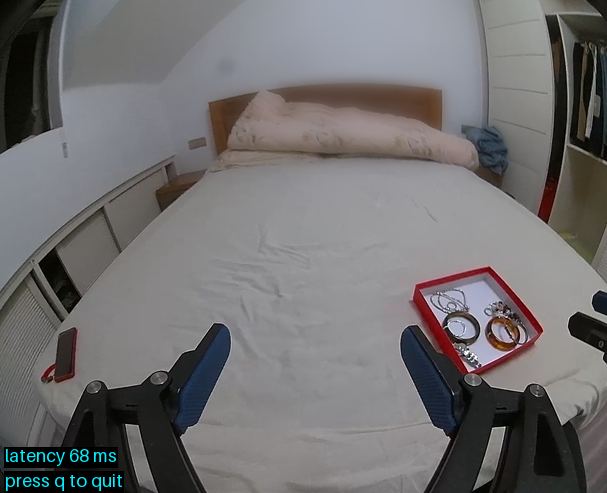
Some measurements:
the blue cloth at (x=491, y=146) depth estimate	1.3 m
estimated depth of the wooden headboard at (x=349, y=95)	1.5 m
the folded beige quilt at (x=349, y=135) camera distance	1.3 m
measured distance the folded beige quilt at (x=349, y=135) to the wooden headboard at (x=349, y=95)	0.5 m
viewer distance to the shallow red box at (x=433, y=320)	0.4 m
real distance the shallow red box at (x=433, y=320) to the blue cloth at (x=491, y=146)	1.7 m
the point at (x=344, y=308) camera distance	0.4 m
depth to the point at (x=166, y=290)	0.5 m
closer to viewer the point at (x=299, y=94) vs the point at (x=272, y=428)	the point at (x=272, y=428)
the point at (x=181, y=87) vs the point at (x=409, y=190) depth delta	0.6 m
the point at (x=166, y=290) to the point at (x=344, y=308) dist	0.4 m
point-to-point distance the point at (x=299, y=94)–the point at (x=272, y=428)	1.9 m
